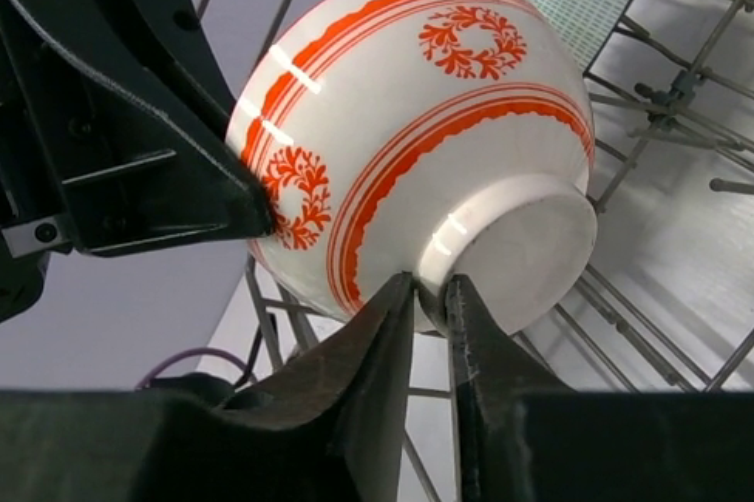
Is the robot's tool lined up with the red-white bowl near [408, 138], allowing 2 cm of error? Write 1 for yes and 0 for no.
0
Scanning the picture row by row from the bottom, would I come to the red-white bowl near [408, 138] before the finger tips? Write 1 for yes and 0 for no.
0
